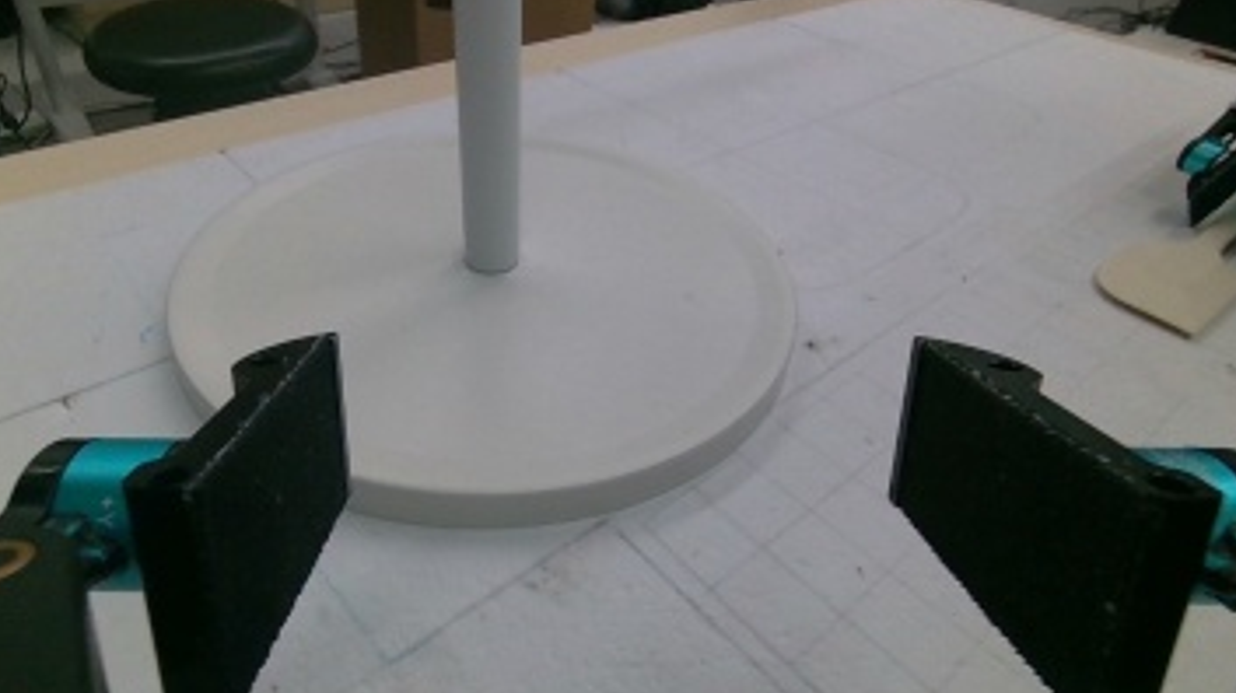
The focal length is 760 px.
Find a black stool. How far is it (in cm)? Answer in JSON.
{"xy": [204, 50], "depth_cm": 103.5}
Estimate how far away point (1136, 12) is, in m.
3.107
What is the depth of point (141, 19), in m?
1.125
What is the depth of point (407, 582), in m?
0.173
